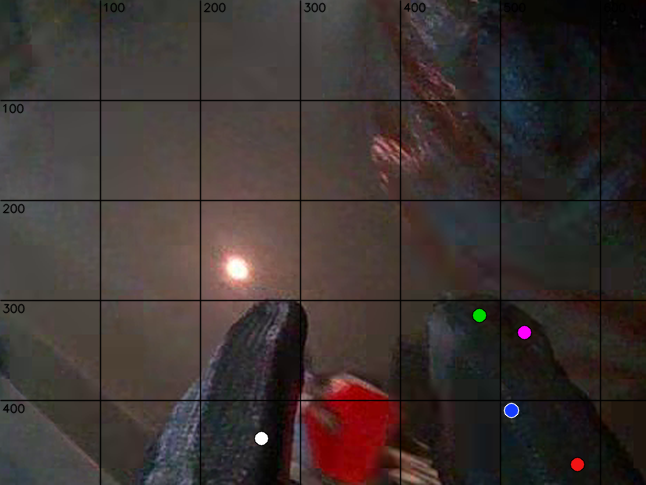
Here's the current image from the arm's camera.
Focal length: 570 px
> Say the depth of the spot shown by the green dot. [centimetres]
The spot shown by the green dot lies at roughly 8.6 cm from the camera.
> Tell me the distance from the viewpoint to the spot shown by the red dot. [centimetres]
The spot shown by the red dot sits 6.0 cm from the camera.
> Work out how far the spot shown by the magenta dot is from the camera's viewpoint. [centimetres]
The range from the camera to the spot shown by the magenta dot is 8.0 cm.
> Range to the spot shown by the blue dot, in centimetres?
The spot shown by the blue dot lies at roughly 6.7 cm from the camera.
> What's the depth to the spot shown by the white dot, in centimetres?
From the lens, the spot shown by the white dot is about 6.4 cm away.
